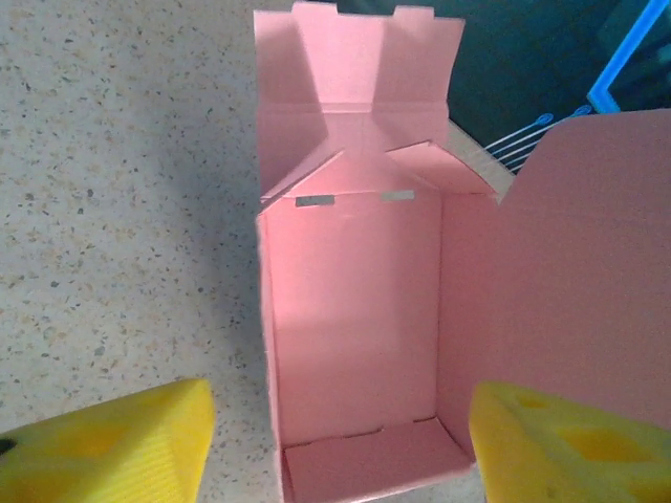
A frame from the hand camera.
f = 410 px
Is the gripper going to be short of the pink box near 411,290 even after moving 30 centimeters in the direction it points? nope
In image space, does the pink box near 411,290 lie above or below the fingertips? above
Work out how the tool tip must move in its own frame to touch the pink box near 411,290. 4 centimeters to the right, then 5 centimeters down, then 13 centimeters forward
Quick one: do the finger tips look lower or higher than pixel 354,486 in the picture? higher
